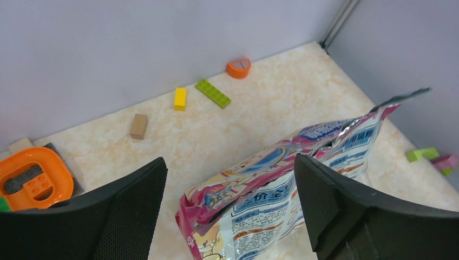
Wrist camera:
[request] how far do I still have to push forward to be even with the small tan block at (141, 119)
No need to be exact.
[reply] 27 centimeters from the fingertips.
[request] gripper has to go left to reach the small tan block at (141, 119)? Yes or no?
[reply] yes
